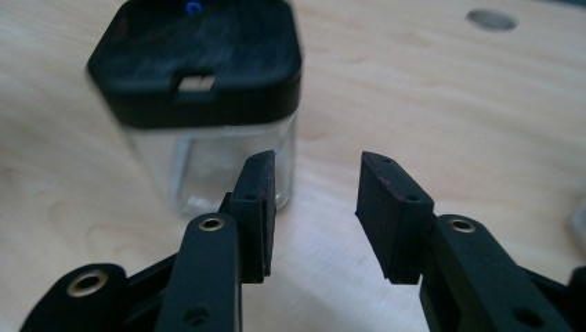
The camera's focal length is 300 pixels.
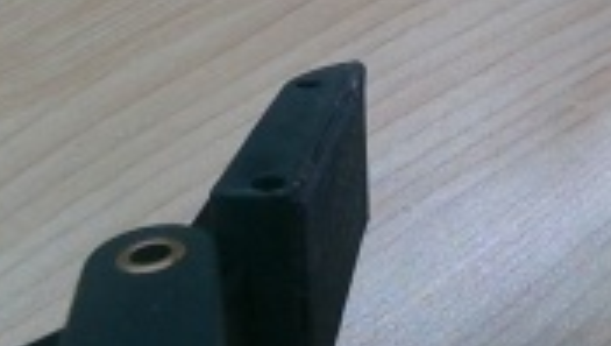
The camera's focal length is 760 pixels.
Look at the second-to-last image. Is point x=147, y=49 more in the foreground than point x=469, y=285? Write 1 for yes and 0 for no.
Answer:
0
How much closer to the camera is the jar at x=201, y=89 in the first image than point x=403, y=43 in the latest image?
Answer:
86 millimeters.
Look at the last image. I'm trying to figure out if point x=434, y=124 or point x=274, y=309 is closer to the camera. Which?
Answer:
Point x=274, y=309.
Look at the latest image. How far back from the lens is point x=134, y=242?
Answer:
~74 millimeters.
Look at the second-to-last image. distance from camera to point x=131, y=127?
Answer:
~102 millimeters.
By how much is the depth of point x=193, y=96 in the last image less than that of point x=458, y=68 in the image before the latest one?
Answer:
74 millimeters.
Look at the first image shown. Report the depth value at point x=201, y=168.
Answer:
~130 millimeters.
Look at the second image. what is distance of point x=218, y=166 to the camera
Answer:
~169 millimeters.
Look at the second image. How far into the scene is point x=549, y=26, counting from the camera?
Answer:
~180 millimeters.
